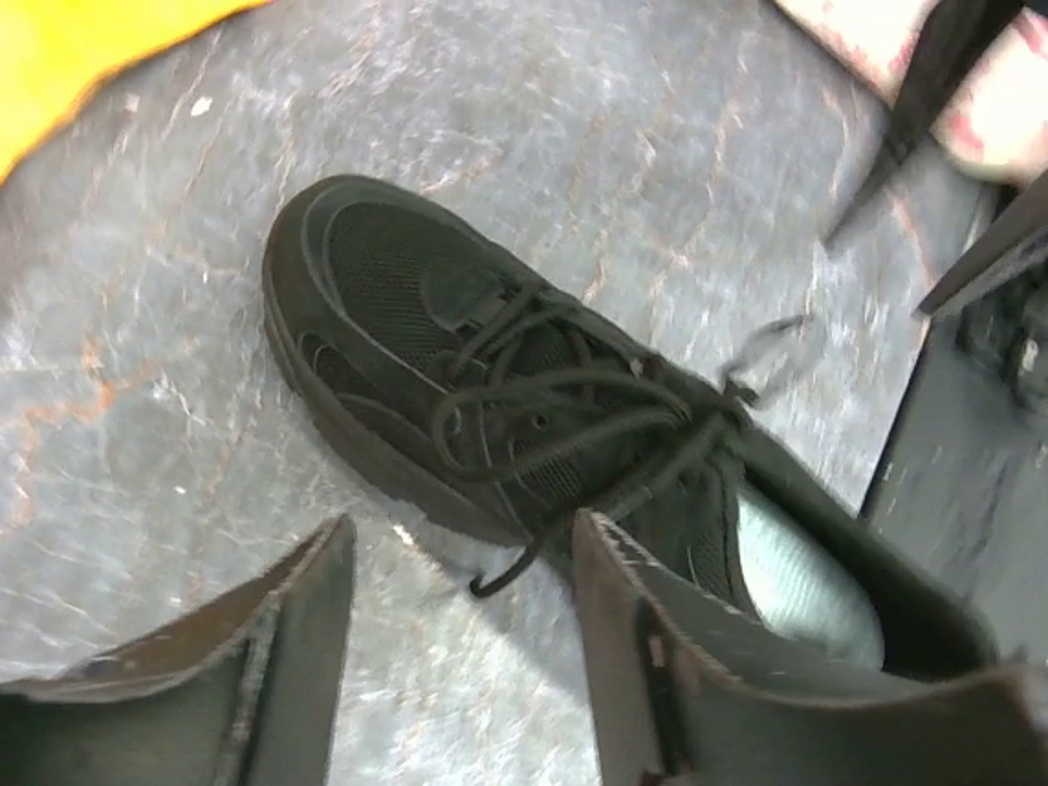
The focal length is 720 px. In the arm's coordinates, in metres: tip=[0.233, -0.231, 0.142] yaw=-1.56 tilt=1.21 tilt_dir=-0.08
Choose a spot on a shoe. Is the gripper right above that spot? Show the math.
Shoe: pixel (484, 398)
Where the gripper would land: (389, 599)
Gap right in the picture ~ 0.018 m
Gap up in the picture ~ 0.052 m
Picture right, in the arm's axes = (cos(yaw), sin(yaw)) = (cos(-1.56), sin(-1.56)) = (0.011, -1.000)
Picture up, in the arm's axes = (-sin(yaw), cos(yaw)) = (1.000, 0.011)
Move = gap right * picture right + gap up * picture up = 0.018 * (0.011, -1.000) + 0.052 * (1.000, 0.011) = (0.052, -0.017) m
Goal = tip + move = (0.233, -0.231) + (0.052, -0.017) = (0.285, -0.248) m
Length of the move = sqrt(0.052**2 + (-0.017)**2) = 0.055 m
Lined up (within 0.02 m)? 0.055 >= 0.02, so no
